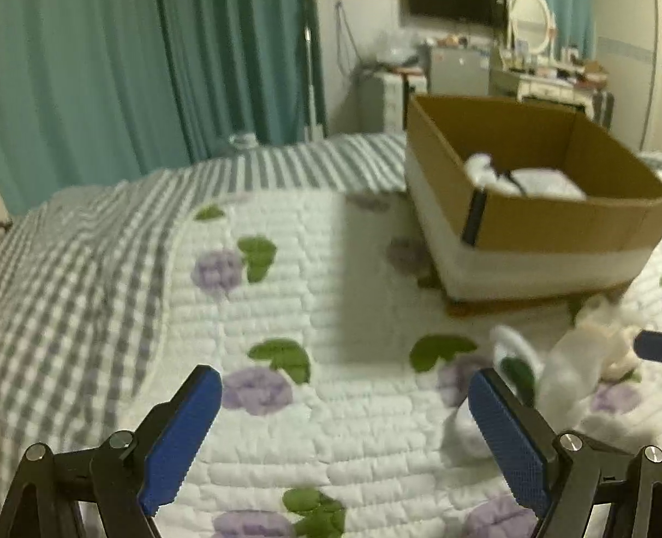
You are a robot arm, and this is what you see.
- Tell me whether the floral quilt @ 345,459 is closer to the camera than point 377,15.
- Yes
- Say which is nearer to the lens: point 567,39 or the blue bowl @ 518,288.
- Blue bowl not found
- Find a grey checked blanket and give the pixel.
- 73,267
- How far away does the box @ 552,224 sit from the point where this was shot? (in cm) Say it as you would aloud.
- Sixteen centimetres
